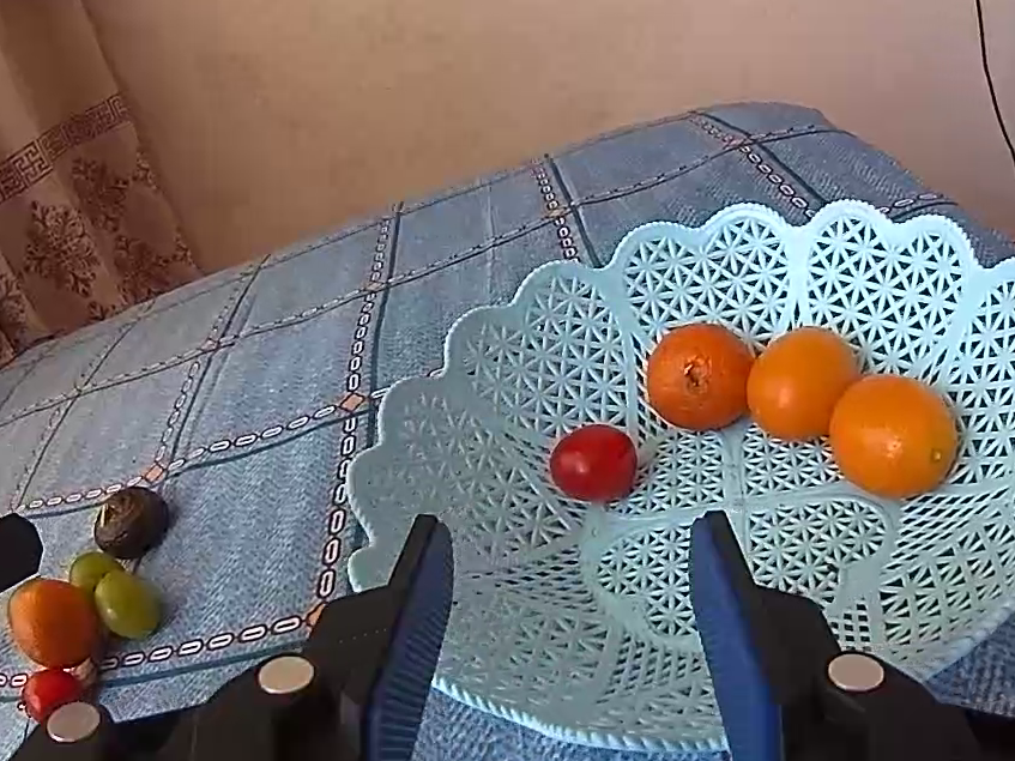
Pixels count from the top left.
What is the Euclidean distance between the light blue lattice basket at 574,639 and the red tomato at 593,465? I need it in meters. Tell me briefly.
Answer: About 0.061 m apart.
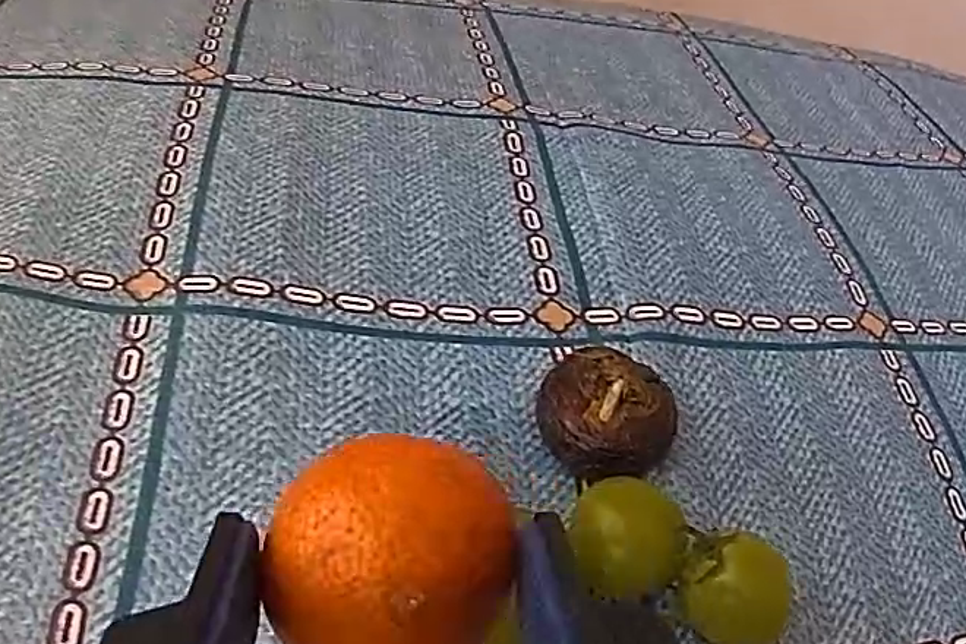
What is the Euclidean distance between the dark brown fruit at 606,416 and the green fruit at 630,534? I need it in meters. Tell me briefly.
Answer: About 0.037 m apart.
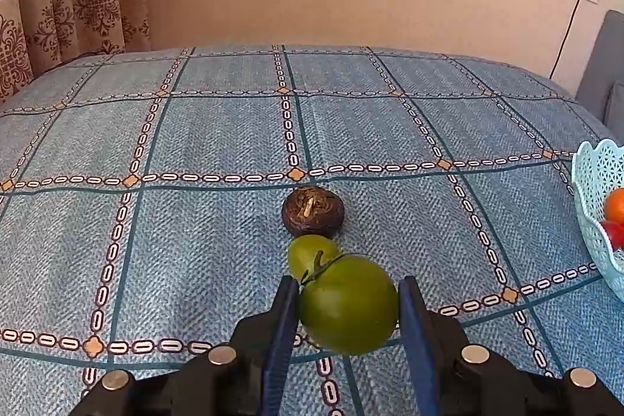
What is the Euclidean distance between the dark brown wrinkled round fruit at 312,208 and the blue checked bedspread at 109,226? I need it in meters. Tell me briefly.
Answer: About 0.139 m apart.
